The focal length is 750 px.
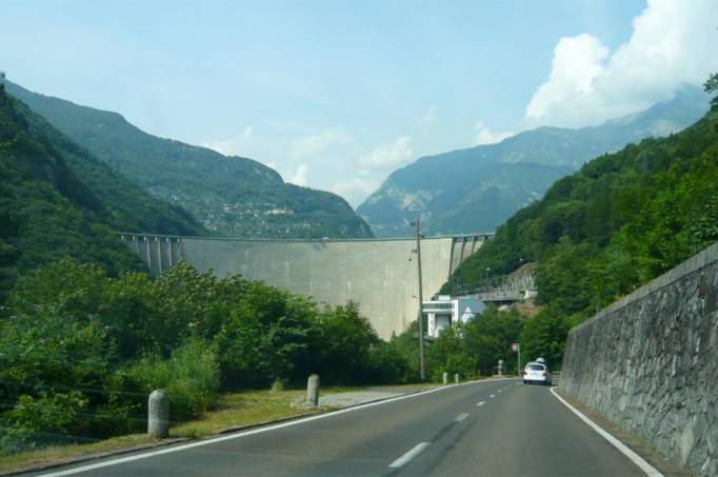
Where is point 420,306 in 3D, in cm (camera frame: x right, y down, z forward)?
(337, 374, 4097)

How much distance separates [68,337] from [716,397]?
1080 cm

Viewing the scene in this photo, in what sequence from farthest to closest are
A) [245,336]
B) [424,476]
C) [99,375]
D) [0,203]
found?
[0,203], [245,336], [99,375], [424,476]

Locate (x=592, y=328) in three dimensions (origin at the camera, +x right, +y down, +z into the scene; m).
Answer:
(6.15, 2.36, 19.77)

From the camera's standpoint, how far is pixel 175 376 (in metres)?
15.5

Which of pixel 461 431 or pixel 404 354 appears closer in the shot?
pixel 461 431

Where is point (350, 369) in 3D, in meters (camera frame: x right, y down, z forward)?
(-0.40, 5.83, 33.44)

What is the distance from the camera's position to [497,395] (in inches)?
971

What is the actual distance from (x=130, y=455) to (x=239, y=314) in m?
20.1

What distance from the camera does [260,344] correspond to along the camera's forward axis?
89.6 feet

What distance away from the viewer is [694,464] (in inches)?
279

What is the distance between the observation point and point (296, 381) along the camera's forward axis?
1160 inches

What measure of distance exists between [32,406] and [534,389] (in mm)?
25539

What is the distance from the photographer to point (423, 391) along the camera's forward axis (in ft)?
90.1

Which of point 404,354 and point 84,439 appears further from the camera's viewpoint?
point 404,354

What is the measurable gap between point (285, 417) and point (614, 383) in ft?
19.6

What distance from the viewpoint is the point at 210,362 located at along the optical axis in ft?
56.7

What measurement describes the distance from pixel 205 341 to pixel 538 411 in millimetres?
12620

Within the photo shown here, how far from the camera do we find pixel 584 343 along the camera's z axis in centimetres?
2155

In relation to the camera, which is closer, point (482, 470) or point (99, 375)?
point (482, 470)

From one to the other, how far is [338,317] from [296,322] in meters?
3.99

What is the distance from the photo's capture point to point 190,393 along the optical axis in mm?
14484

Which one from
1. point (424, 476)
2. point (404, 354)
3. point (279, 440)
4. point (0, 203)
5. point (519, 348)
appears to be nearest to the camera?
point (424, 476)
